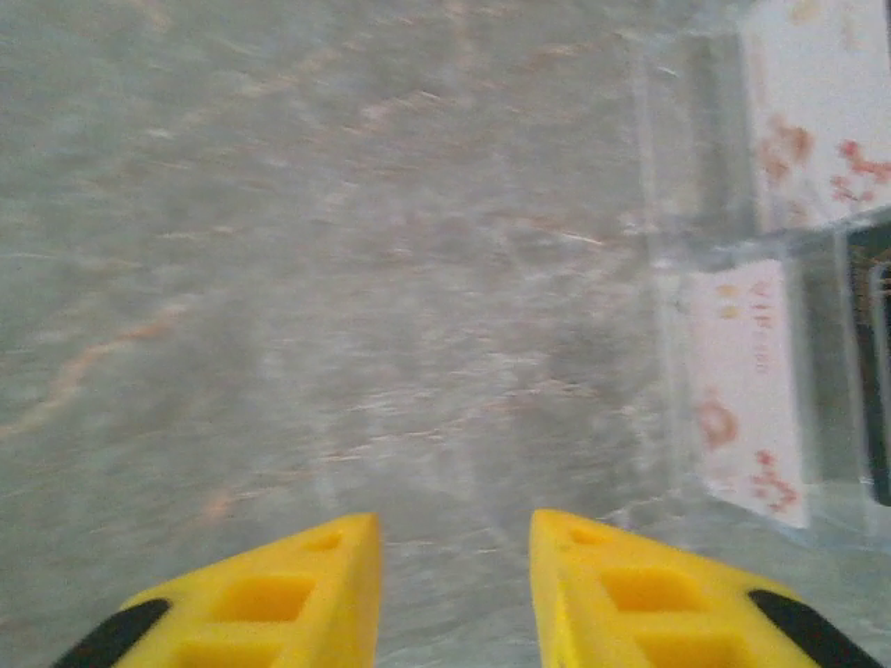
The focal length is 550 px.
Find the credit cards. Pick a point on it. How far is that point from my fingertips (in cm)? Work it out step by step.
Where the fingertips would meet: at (453, 534), depth ~ 9.3 cm
Credit cards: at (746, 388), depth ~ 19.3 cm
Forward = object depth - fingertip depth = 19.3 - 9.3 = 10.0 cm
Right of the fingertips ~ 10.5 cm
Down from the fingertips ~ -1.4 cm
Distance = sqrt(forward**2 + right**2 + down**2) = sqrt(10.0**2 + 10.5**2 + (-1.4)**2) = 14.6 cm
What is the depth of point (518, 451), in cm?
24.1
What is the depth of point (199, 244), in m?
0.281
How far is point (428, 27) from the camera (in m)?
0.257
